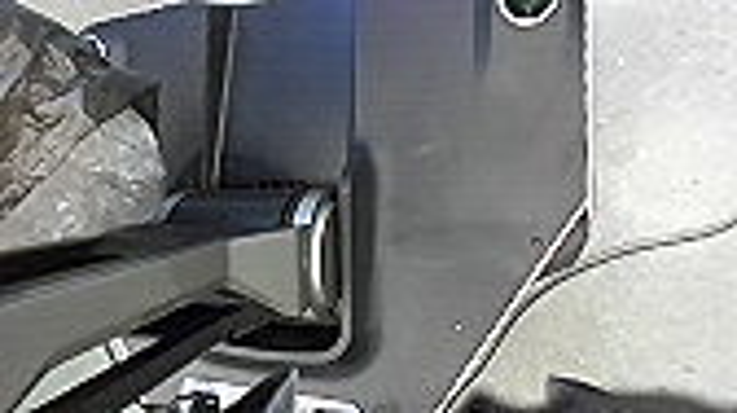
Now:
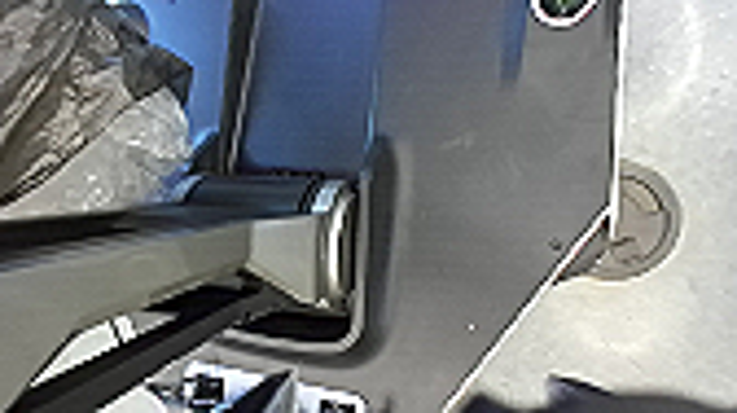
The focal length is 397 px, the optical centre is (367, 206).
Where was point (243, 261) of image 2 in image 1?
[222, 279]
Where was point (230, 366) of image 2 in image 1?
[222, 381]
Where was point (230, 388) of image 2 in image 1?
[222, 403]
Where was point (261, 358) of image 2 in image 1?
[252, 371]
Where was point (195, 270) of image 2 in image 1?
[167, 291]
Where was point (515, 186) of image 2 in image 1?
[492, 185]
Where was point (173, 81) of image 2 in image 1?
[138, 102]
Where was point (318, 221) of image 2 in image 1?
[297, 234]
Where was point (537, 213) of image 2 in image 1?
[515, 210]
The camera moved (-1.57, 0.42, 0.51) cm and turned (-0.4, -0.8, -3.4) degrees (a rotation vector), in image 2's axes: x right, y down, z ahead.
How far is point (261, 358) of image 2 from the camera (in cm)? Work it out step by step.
In image 1: (252, 371)
Lens distortion: small
Corrected for the turn = (252, 371) rotated by (0.4, 0.8, 3.4) degrees = (249, 360)
Disparity in x = 249 - 261 = -12 px
Pixels from centre = 249 - 367 = -118 px
Depth = (focal length * move right - pixels from centre * move ahead) / disparity = (397 * (-1.57) - (-118) * 0.51) / (-12) = (-623.29 - (-60.18)) / (-12) = -563.11 / (-12) = 46.9 cm
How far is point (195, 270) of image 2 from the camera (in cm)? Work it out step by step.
In image 1: (167, 291)
Lens distortion: small
Corrected for the turn = (167, 291) rotated by (0.4, 0.8, 3.4) degrees = (170, 276)
Disparity in x = 170 - 195 = -25 px
Pixels from centre = 170 - 367 = -197 px
Depth = (focal length * move right - pixels from centre * move ahead) / disparity = (397 * (-1.57) - (-197) * 0.51) / (-25) = (-623.29 - (-100.47)) / (-25) = -522.82 / (-25) = 20.9 cm
